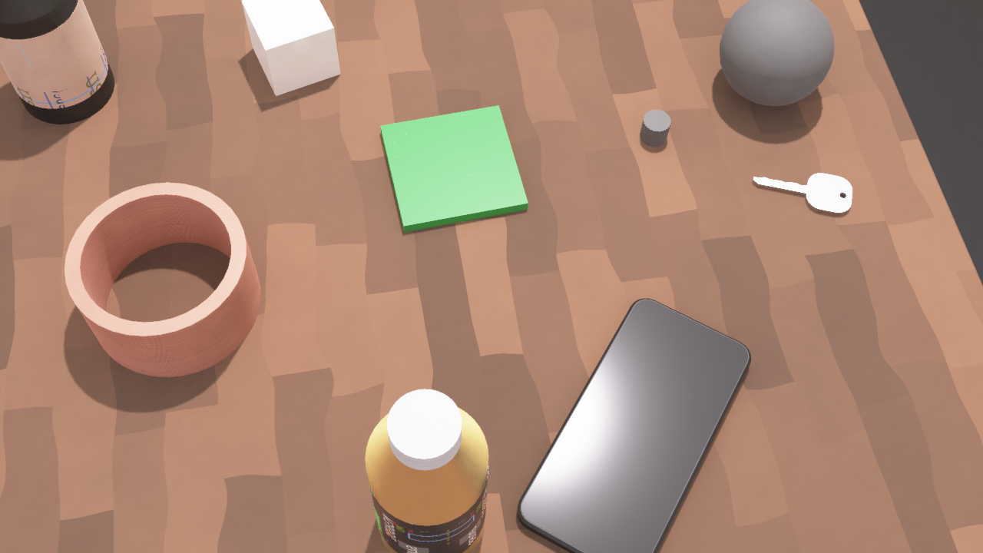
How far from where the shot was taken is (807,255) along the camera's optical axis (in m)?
0.634

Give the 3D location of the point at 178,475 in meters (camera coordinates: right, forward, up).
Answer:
(-0.158, 0.561, -0.100)

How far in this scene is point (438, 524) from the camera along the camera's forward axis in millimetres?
477

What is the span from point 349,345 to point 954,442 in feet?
1.057

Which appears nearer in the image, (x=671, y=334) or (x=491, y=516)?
(x=491, y=516)

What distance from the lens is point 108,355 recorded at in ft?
1.945

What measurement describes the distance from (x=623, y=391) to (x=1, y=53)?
1.280 ft

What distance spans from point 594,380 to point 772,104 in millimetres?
211

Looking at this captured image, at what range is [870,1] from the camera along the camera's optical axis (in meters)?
2.000

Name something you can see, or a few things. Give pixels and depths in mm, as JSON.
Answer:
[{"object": "tile", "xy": [452, 168], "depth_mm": 651}]

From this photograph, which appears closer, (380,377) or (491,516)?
(491,516)

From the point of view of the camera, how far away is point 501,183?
646 mm

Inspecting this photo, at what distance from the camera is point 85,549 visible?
541 millimetres

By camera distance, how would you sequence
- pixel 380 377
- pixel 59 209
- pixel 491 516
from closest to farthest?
pixel 491 516 → pixel 380 377 → pixel 59 209

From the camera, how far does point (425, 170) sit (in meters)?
0.649

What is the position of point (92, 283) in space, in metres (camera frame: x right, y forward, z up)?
(-0.209, 0.584, -0.004)

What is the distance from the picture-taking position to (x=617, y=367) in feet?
1.926

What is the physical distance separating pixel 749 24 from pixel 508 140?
0.506ft
